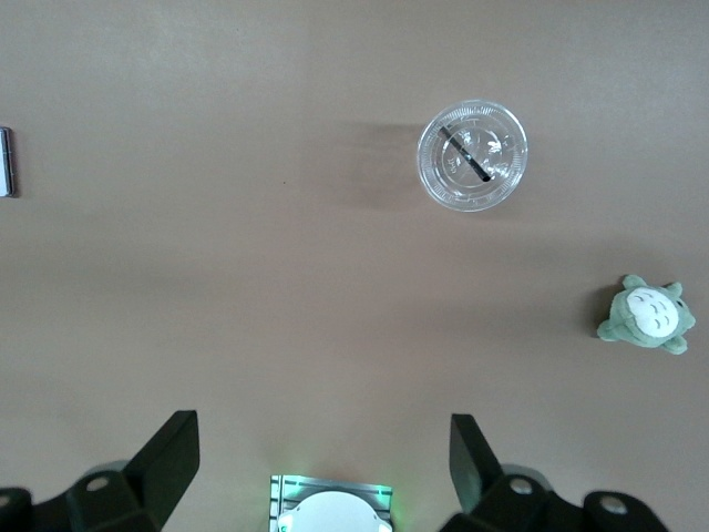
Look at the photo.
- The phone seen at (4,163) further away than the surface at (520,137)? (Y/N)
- Y
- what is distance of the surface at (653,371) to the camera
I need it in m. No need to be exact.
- 0.60 m
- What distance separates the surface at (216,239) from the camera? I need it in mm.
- 564 mm
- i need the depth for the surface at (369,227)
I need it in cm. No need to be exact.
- 55 cm
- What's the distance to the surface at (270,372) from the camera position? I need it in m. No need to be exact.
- 0.62 m
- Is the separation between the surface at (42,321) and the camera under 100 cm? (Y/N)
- Y
